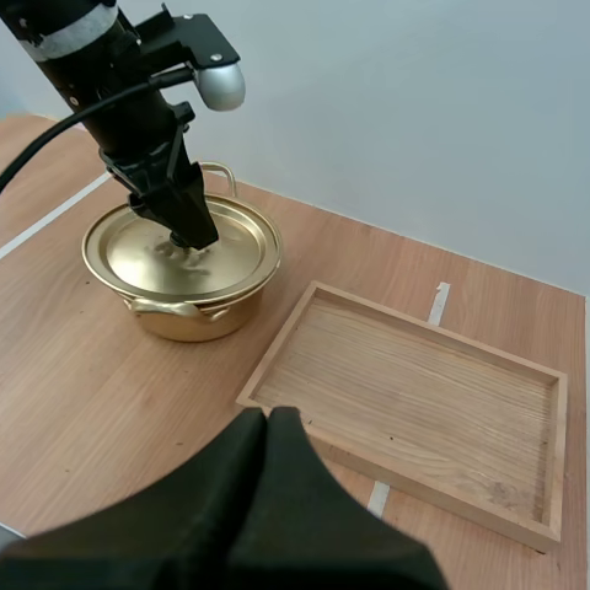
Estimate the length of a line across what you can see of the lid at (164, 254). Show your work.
Physical span ~ 16.8 cm
Edge pixels: (87, 264), (280, 240)
Span in pixels = sqrt((280 - 87)**2 + (264 - 240)**2) = 194 px
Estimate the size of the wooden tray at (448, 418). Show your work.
Physical span ~ 26.0 cm
Edge pixels: (273, 341), (563, 467)
Span in pixels = sqrt((563 - 273)**2 + (467 - 341)**2) = 316 px
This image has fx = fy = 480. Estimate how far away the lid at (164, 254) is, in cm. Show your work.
Distance = focal length * physical span / span in pixels = 480 * 16.8 / 194 = 41.6 cm
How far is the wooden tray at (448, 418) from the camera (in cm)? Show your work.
Distance = focal length * physical span / span in pixels = 480 * 26.0 / 316 = 39.5 cm
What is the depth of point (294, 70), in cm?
50.1
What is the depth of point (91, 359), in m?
0.422
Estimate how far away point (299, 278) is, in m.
0.521
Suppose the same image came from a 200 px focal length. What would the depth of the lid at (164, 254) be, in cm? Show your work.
Distance = focal length * physical span / span in pixels = 200 * 16.8 / 194 = 17.3 cm
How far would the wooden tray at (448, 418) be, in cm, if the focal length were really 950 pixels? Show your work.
Distance = focal length * physical span / span in pixels = 950 * 26.0 / 316 = 78.2 cm
